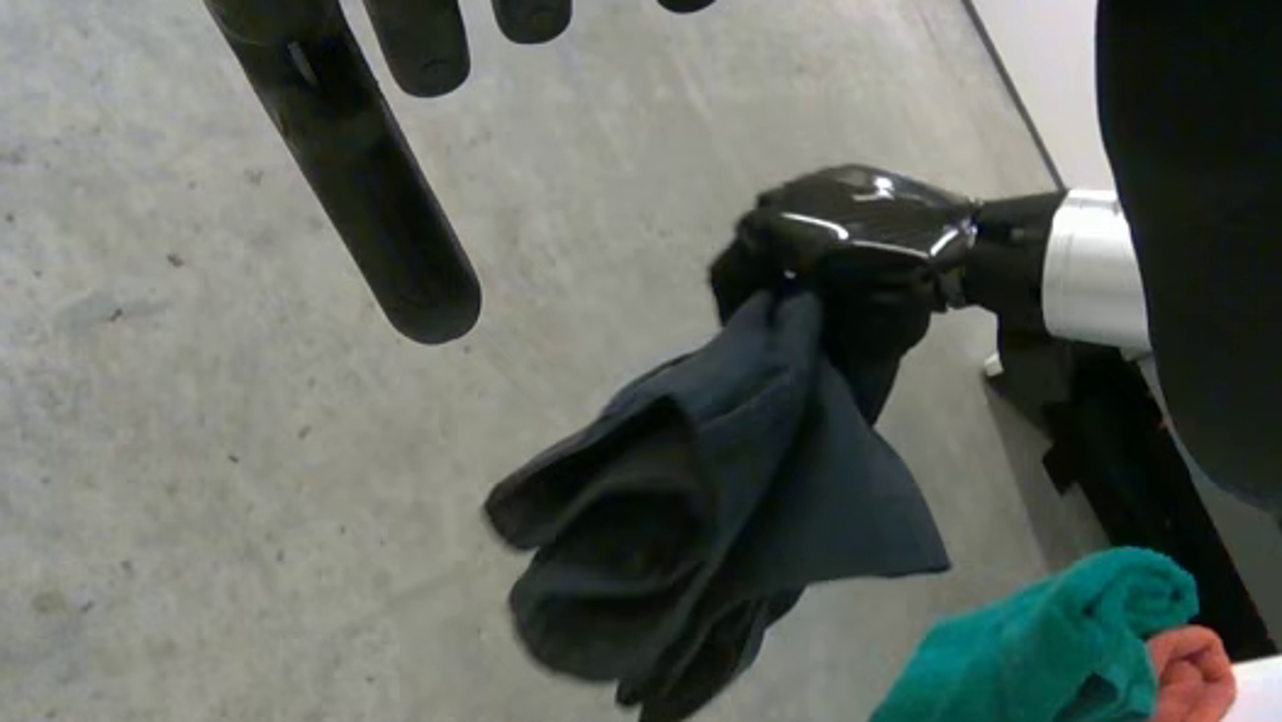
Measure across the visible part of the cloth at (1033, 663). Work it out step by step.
Actual size ≈ 22.1 cm
Opposite edges: (872, 714), (1193, 614)
Apparent size = √((1193 - 872)² + (714 - 614)²) = 336 px
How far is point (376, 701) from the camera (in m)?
0.674
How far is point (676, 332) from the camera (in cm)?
109.4
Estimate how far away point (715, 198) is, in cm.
126.6
